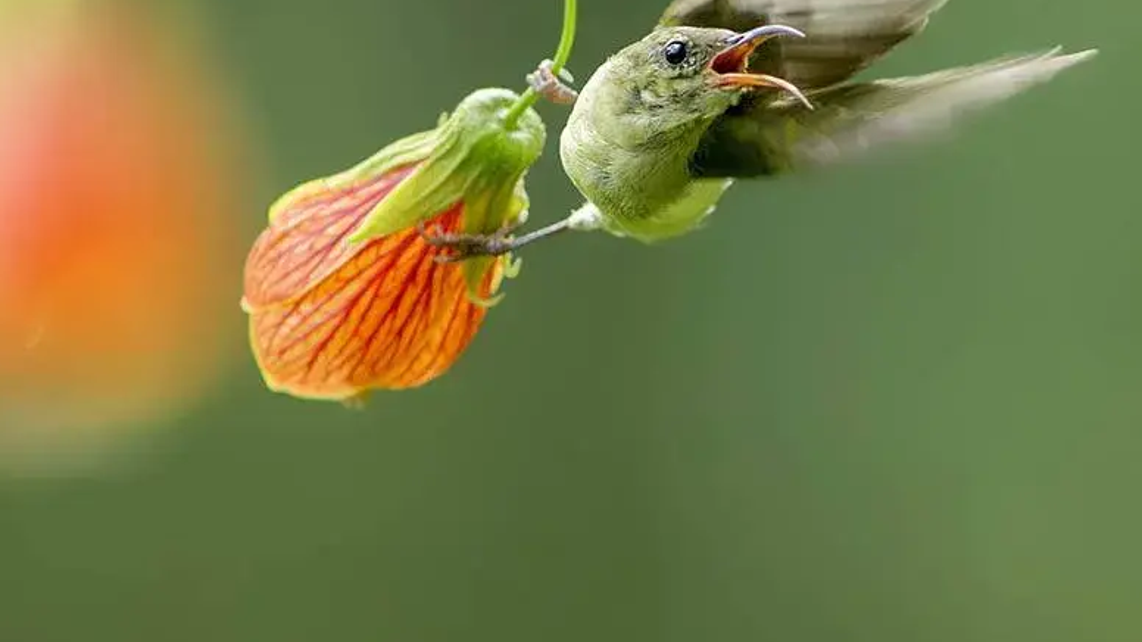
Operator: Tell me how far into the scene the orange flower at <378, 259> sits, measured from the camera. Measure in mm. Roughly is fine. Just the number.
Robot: 311
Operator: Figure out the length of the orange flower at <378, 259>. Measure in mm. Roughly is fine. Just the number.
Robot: 54
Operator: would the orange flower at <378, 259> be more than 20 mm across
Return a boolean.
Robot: true
